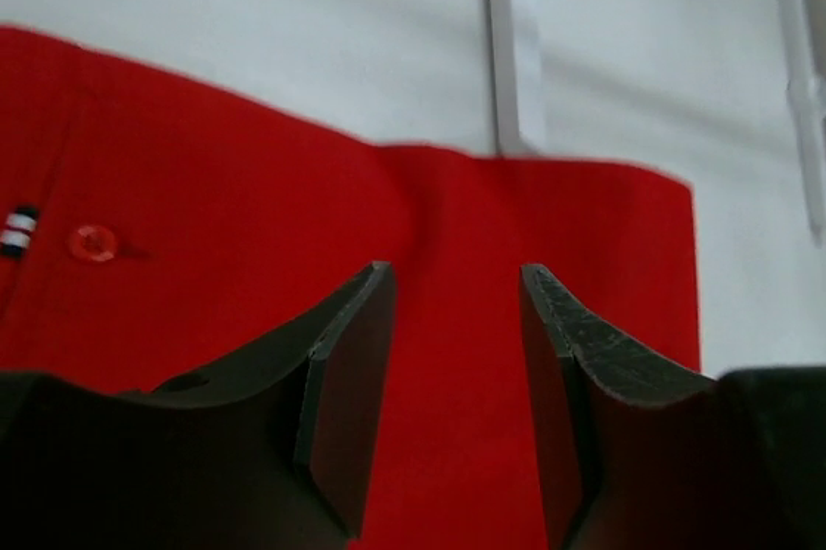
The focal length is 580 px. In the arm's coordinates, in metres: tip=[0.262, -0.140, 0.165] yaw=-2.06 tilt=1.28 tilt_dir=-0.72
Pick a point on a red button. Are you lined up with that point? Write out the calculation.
Red button: pixel (93, 245)
Where the gripper would land if it went straight down: (255, 329)
Error right in the image ≈ -0.072 m
Error up in the image ≈ 0.025 m
Image right, in the arm's axes = (cos(yaw), sin(yaw)) = (cos(-2.06), sin(-2.06)) = (-0.470, -0.883)
Image up, in the arm's axes = (-sin(yaw), cos(yaw)) = (0.883, -0.470)
Move = error right * image right + error up * image up = -0.072 * (-0.470, -0.883) + 0.025 * (0.883, -0.470) = (0.056, 0.052) m
Goal = tip + move = (0.262, -0.140) + (0.056, 0.052) = (0.318, -0.088) m
Distance to move = sqrt(0.056^2 + 0.052^2) = 0.076 m
Lined up (within 0.02 m)? 0.076 >= 0.02, so no
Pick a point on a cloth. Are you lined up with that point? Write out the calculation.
Cloth: pixel (244, 208)
Where the gripper would land if it went straight down: (255, 329)
Error right in the image ≈ -0.017 m
Error up in the image ≈ 0.051 m
Image right, in the arm's axes = (cos(yaw), sin(yaw)) = (cos(-2.06), sin(-2.06)) = (-0.470, -0.883)
Image up, in the arm's axes = (-sin(yaw), cos(yaw)) = (0.883, -0.470)
Move = error right * image right + error up * image up = -0.017 * (-0.470, -0.883) + 0.051 * (0.883, -0.470) = (0.053, -0.009) m
Goal = tip + move = (0.262, -0.140) + (0.053, -0.009) = (0.315, -0.149) m
Distance to move = sqrt(0.053^2 + (-0.009)^2) = 0.054 m
Lined up (within 0.02 m)? 0.054 >= 0.02, so no
